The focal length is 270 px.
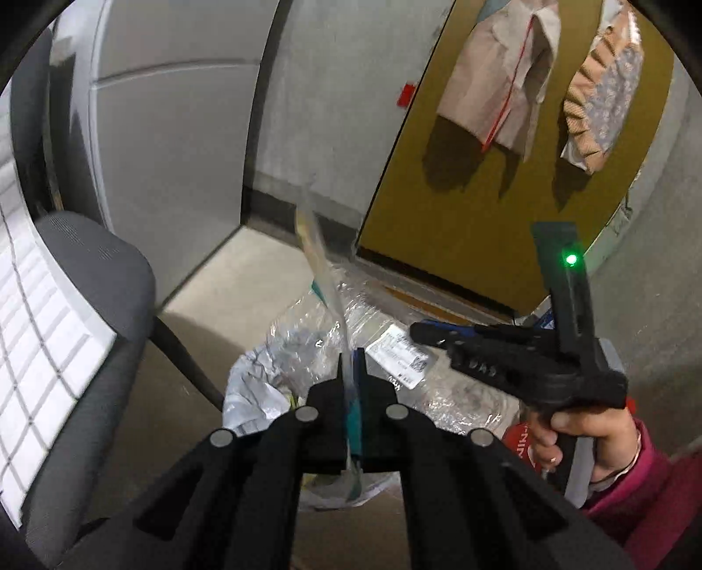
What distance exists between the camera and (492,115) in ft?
1.397

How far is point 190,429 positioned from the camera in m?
0.466

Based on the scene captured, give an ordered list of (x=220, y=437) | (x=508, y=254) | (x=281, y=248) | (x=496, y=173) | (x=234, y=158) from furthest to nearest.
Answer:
(x=281, y=248) → (x=508, y=254) → (x=234, y=158) → (x=496, y=173) → (x=220, y=437)

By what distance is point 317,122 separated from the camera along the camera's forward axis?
687 mm

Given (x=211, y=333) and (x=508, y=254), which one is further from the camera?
(x=508, y=254)

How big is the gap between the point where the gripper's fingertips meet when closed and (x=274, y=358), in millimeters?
268

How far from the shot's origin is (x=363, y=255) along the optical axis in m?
0.966

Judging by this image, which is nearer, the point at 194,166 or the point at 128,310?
the point at 128,310

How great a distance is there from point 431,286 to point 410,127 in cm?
56.8

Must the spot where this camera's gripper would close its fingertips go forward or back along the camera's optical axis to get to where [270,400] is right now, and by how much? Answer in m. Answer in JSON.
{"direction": "forward", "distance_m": 0.214}

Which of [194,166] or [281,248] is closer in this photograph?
[194,166]

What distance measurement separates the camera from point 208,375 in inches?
22.13

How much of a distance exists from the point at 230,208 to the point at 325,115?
423mm

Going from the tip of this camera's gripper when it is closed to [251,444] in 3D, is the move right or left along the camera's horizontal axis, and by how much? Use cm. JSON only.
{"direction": "left", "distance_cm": 2.9}

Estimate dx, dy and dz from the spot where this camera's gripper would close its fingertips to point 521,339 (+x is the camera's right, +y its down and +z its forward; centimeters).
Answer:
(13.6, 0.0, 5.1)

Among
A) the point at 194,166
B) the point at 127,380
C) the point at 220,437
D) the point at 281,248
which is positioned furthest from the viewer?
the point at 281,248

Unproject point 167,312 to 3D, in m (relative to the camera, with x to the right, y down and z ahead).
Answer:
(-0.507, 0.047, 0.625)

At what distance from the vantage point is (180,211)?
55.4cm

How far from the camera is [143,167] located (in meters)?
0.365

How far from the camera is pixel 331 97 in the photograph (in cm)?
62.6

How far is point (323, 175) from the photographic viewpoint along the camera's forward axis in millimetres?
807

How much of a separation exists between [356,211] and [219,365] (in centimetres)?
62.9

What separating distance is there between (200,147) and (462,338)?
2.192 feet

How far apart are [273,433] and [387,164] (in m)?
0.763

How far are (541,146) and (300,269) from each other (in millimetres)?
836

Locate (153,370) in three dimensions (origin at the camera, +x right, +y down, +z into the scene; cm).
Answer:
(-48.2, 18.2, 51.5)

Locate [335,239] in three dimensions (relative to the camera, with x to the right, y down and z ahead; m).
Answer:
(-0.052, -0.203, 0.963)
